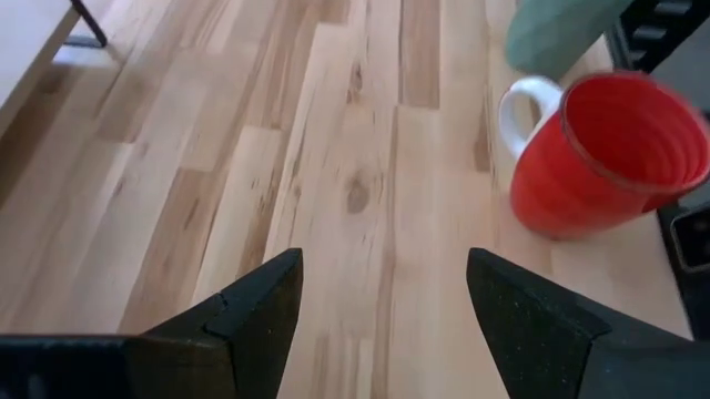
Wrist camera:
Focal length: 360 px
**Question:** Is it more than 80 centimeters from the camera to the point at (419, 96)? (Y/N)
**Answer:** N

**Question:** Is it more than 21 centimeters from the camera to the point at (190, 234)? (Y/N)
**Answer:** Y

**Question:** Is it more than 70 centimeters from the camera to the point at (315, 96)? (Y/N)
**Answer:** N

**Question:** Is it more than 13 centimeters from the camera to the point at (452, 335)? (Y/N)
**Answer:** Y

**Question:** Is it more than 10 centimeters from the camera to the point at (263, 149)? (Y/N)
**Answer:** Y

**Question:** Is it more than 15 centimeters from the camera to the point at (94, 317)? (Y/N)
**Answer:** Y

